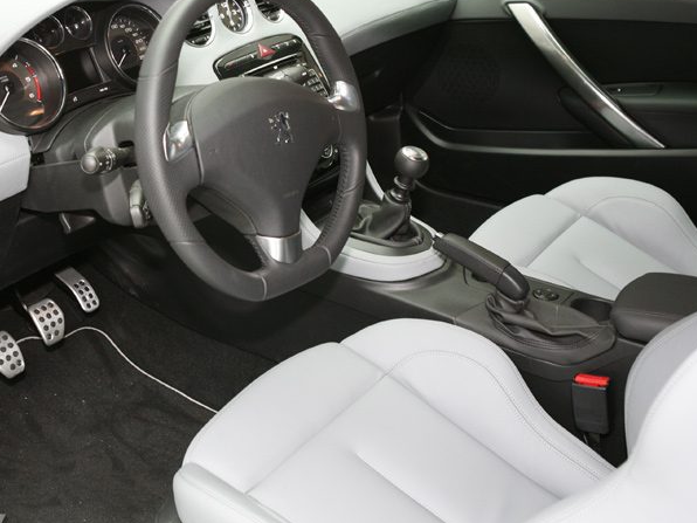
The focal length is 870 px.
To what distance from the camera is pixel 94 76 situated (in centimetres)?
175

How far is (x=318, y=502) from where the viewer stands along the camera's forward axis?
4.01 ft

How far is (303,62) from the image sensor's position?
7.00ft

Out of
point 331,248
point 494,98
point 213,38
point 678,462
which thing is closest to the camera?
point 678,462

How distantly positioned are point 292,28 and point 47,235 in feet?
2.74

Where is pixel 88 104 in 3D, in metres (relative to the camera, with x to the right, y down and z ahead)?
(-0.53, -0.32, 1.70)

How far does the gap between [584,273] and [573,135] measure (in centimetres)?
89

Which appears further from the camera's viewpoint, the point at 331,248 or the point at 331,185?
the point at 331,185

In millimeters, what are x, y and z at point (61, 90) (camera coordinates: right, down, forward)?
(-557, -331, 1623)

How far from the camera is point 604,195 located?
6.99 feet

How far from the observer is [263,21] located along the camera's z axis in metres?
2.13

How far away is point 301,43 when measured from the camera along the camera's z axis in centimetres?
216

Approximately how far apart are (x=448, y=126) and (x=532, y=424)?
1.71m

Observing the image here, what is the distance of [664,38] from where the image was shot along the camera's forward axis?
2.55 meters

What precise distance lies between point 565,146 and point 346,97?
56.0 inches

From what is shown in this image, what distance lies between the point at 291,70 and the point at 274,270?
807 millimetres

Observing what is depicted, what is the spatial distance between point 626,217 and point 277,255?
1026 mm

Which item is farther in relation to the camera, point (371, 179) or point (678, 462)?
point (371, 179)

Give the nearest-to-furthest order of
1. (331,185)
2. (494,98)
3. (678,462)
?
(678,462), (331,185), (494,98)

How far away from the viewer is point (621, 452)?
60.4 inches

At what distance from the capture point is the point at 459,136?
115 inches

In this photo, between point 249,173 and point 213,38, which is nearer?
point 249,173

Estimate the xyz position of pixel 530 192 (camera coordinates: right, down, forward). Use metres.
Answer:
(0.57, -0.22, 2.82)
